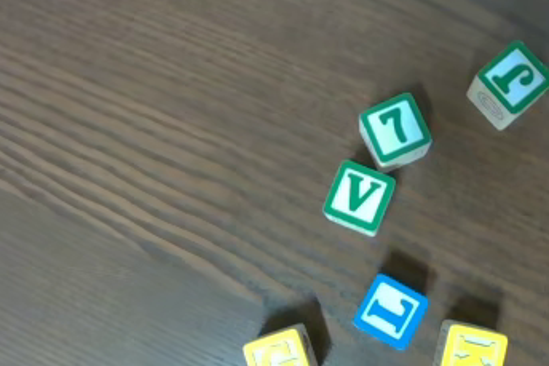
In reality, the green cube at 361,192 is 3 cm wide.
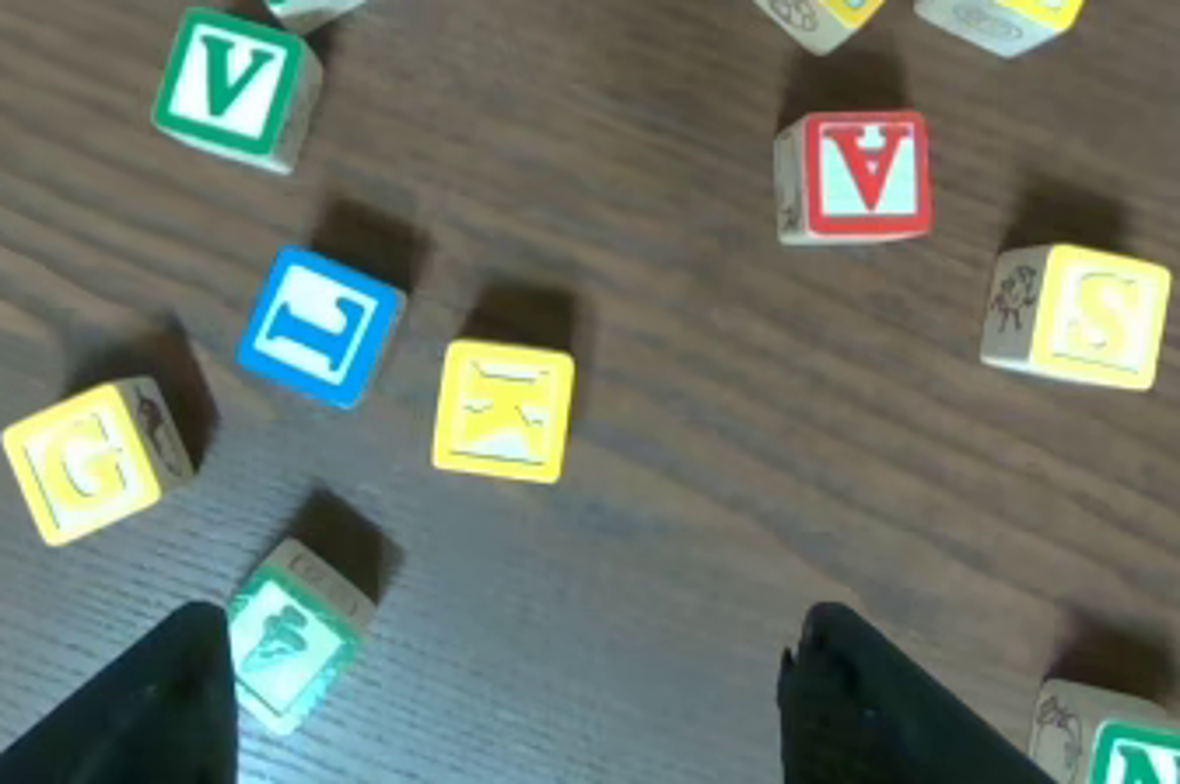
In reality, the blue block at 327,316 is 3 cm wide.
